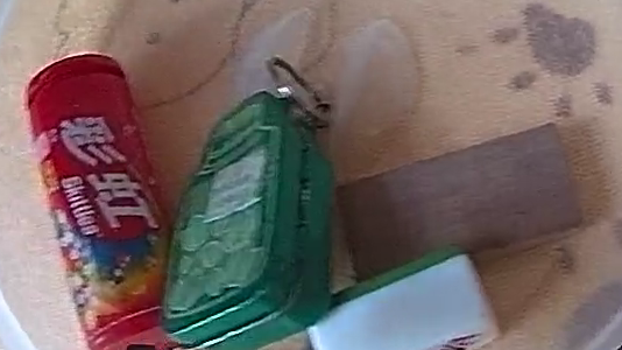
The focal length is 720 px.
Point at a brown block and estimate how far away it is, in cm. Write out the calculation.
Pixel: (463, 200)
Opposite edges: (445, 153), (474, 254)
Size in the image = √((474 − 445)² + (254 − 153)²) = 105 px
Physical size ≈ 2.7 cm
Depth = focal length × physical size / size in the image = 720 × 2.7 / 105 = 18.5 cm
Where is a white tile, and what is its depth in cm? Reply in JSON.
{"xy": [407, 335], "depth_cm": 15.4}
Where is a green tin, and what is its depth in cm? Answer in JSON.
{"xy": [255, 240], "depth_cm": 15.5}
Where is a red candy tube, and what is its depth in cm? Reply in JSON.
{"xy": [97, 200], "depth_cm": 18.2}
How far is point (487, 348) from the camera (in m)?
0.177
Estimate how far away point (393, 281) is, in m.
0.159
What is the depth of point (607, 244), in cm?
18.0
